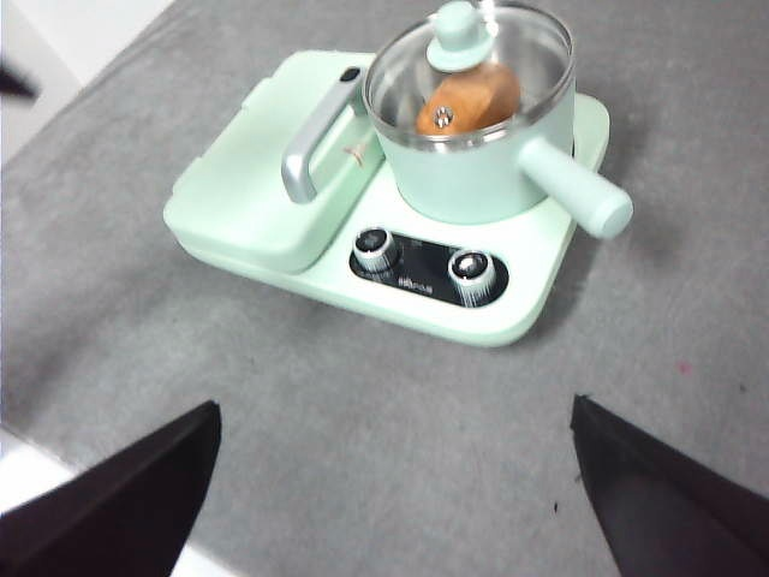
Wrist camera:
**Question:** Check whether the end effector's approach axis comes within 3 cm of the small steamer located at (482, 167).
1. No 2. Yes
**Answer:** 1

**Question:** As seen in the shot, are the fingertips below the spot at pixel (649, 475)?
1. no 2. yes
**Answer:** 1

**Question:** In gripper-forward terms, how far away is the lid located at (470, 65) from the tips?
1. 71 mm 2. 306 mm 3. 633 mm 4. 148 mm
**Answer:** 2

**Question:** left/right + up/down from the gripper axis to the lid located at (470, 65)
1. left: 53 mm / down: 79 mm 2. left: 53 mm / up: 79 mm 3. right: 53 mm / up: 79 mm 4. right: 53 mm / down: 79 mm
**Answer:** 3

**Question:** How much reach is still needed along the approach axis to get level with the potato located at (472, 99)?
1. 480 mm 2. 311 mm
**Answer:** 2

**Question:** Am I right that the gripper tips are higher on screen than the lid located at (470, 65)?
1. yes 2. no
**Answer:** 2

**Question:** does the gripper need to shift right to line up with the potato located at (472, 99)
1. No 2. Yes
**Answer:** 2

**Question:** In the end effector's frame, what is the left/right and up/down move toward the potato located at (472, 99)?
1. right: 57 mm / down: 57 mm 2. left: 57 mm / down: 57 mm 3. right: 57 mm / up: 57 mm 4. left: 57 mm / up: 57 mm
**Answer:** 3

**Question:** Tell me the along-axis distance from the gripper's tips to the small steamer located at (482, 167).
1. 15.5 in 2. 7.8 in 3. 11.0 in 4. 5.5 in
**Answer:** 3

